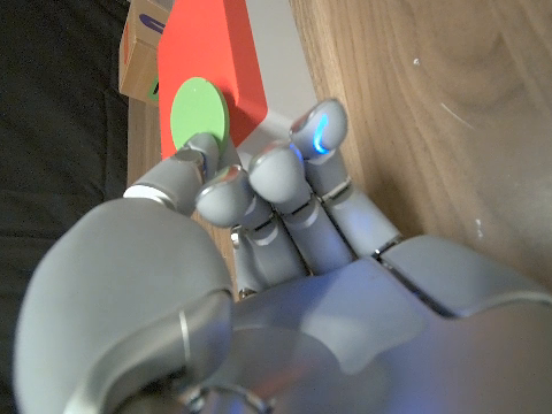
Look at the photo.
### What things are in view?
Robot hand, green disc, red and grey surface, cardboard box, wooden table, dark cloth

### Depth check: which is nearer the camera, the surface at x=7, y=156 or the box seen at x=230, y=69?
the box seen at x=230, y=69

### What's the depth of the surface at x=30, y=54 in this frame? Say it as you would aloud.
six hundred two millimetres

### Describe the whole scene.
A grey robotic hand reaches across the view with a round green disc at its fingertips. Behind the disc are a red and grey object and a cardboard box on a wood-grain surface. Dark fabric fills the left side.

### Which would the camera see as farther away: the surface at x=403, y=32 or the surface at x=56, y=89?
the surface at x=56, y=89

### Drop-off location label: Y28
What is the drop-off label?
The drop-off label is Y28.

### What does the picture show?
A grey robotic hand holds a green disc above a wooden surface.

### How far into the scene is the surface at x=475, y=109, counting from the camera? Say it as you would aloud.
one hundred thirty-two millimetres

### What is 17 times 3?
17 times 3 is 51.

